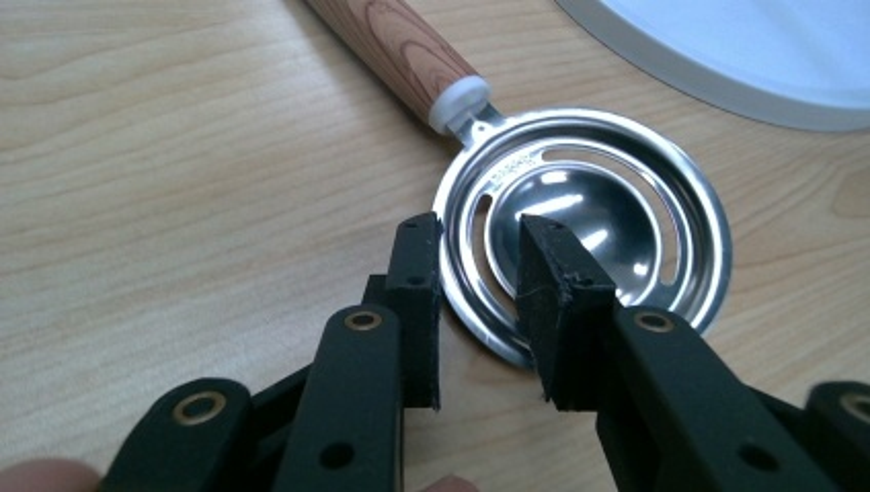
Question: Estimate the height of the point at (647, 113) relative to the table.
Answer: About 0 millimetres.

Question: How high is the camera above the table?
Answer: About 102 millimetres.

